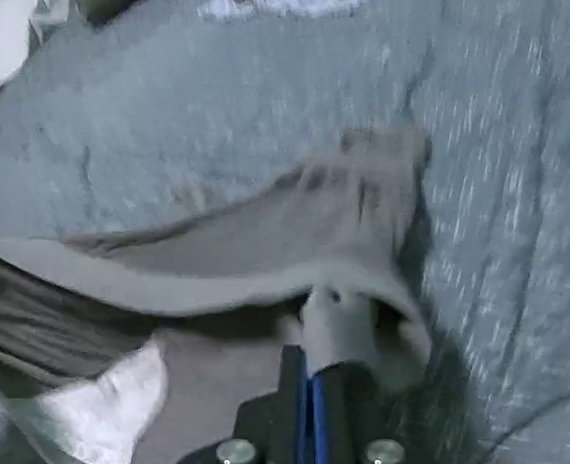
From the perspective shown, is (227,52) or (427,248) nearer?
(427,248)

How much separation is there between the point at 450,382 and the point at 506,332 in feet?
0.122

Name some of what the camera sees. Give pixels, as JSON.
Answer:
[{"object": "garment", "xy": [232, 252]}]

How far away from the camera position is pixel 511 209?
0.249 metres

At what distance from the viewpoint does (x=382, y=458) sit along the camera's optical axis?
0.077m

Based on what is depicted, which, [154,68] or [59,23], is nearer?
[154,68]

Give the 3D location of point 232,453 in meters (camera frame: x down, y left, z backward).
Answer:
(0.041, 0.010, -0.079)

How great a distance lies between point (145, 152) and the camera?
1.485ft

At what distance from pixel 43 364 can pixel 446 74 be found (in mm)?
359

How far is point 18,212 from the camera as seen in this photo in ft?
1.655

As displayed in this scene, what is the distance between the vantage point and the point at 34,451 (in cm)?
29.4

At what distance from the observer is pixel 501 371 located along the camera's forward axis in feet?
0.657

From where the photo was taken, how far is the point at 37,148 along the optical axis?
0.600m

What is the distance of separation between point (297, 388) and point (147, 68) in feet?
1.924

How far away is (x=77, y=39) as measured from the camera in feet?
2.900

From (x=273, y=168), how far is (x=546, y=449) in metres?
0.268

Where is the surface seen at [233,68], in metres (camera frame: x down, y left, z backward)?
(-0.175, 0.057, -0.482)

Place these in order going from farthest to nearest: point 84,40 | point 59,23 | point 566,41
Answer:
point 59,23, point 84,40, point 566,41
